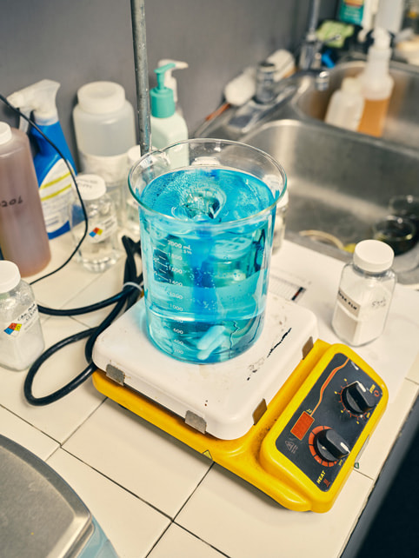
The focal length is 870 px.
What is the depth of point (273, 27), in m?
1.467
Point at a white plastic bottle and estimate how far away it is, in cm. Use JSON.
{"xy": [104, 136], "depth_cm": 112.6}
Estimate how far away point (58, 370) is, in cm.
97.9
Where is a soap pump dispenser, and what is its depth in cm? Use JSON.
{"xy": [376, 84], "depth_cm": 149.7}
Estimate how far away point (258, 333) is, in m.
0.928
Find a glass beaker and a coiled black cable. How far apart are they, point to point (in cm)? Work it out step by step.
Glass beaker: at (205, 245), depth ~ 83.5 cm
Coiled black cable: at (88, 334), depth ~ 100.7 cm
Offset across the image ~ 16.6 cm
Depth offset = 100.7 - 83.5 = 17.2 cm
Straight-line distance = sqrt(offset across the image**2 + depth offset**2) = sqrt(16.6**2 + 17.2**2) = 23.9 cm
